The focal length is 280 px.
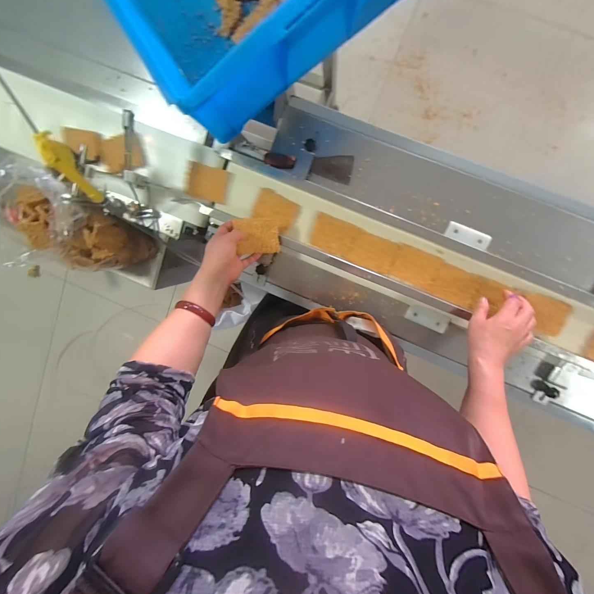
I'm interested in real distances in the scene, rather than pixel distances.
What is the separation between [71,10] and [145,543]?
1120 millimetres

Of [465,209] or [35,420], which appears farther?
[35,420]

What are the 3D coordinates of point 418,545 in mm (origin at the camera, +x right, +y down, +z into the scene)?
(71, 147, 169)

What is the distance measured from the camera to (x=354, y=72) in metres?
1.170

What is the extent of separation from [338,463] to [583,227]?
2.157 feet

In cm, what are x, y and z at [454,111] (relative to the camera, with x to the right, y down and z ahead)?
(63.8, -75.3, 115.4)

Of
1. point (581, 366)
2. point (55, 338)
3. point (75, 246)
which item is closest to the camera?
point (581, 366)

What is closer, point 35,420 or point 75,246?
point 75,246

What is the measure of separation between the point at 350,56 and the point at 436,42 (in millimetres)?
326

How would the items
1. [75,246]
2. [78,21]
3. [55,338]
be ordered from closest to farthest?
[75,246] → [78,21] → [55,338]

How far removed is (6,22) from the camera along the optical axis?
62.4 centimetres

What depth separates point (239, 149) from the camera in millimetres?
596

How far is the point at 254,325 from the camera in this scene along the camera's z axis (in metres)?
0.600

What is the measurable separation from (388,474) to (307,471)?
0.058 metres

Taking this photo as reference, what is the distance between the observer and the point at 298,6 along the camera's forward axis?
0.325m

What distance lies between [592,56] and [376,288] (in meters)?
1.233

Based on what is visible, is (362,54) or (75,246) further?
(362,54)

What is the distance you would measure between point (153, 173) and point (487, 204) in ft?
2.243

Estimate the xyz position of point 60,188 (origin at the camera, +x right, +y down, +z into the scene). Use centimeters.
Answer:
(-46.5, -21.3, 55.2)

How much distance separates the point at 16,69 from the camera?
63.5 cm

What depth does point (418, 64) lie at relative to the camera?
1.133 meters

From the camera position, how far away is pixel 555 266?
1.803 ft

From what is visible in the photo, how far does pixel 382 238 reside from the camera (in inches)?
22.65
